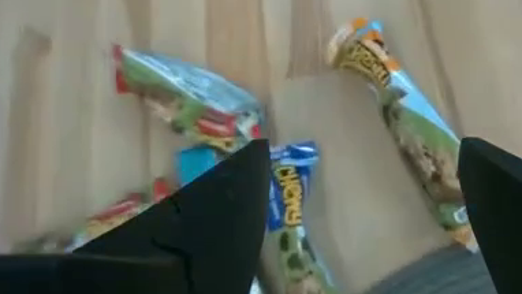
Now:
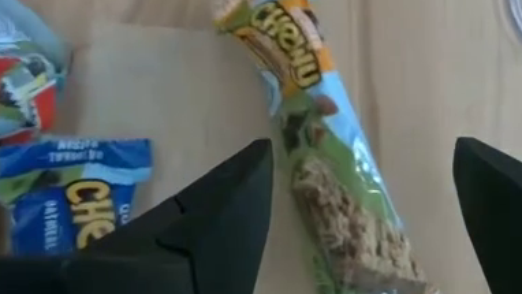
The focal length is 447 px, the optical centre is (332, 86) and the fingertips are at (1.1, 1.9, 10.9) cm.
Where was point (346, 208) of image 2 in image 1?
[428, 152]
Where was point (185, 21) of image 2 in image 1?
[318, 68]
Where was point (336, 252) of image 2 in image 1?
[430, 181]
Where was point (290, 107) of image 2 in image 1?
[382, 100]
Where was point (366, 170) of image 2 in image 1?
[437, 124]
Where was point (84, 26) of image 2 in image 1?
[267, 87]
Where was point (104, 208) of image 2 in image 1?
[294, 178]
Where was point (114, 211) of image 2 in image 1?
[299, 178]
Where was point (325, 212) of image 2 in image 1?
[416, 158]
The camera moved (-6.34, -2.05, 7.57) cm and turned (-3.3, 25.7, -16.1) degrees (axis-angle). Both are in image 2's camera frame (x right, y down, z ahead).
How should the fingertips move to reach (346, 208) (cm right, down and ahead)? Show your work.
Match in image 1: (428, 152)
Lens distortion: small
Without the rotation = (428, 152) rotated by (3.3, -25.7, 16.1) degrees = (208, 122)
Parallax in x = 208 − 346 = -138 px
Pixels from centre = 208 − 332 = -124 px
Depth = (focal length × move right − pixels from centre × move ahead) / parallax = (447 × (-6.34) − (-124) × 7.57) / (-138) = (-2833.98 − (-938.68)) / (-138) = -1895.3 / (-138) = 13.7 cm
Right of the camera = (x − centre x) × depth / focal length = (346 − 332) × 13.7 / 447 = 0.4 cm
Down from the camera = (y − centre y) × depth / focal length = (208 − 86) × 13.7 / 447 = 3.7 cm
Offset = (right, down, depth) − fingertips = (0.4, 3.7, 13.7) − (1.1, 1.9, 10.9) = (-0.7, 1.8, 2.8) cm
Would closing now pinch that exact spot? no
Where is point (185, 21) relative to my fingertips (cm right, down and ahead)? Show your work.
Match in image 1: (318, 68)
Lens distortion: small
Without the rotation = (318, 68) rotated by (3.3, -25.7, 16.1) degrees = (112, 4)
Parallax in x = 112 − 185 = -73 px
Pixels from centre = 112 − 332 = -220 px
Depth = (focal length × move right − pixels from centre × move ahead) / parallax = (447 × (-6.34) − (-220) × 7.57) / (-73) = (-2833.98 − (-1665.4)) / (-73) = -1168.58 / (-73) = 16.0 cm
Right of the camera = (x − centre x) × depth / focal length = (185 − 332) × 16.0 / 447 = -5.3 cm
Down from the camera = (y − centre y) × depth / focal length = (21 − 86) × 16.0 / 447 = -2.3 cm
Offset = (right, down, depth) − fingertips = (-5.3, -2.3, 16.0) − (1.1, 1.9, 10.9) = (-6.4, -4.2, 5.1) cm
Would closing now pinch that exact spot? no
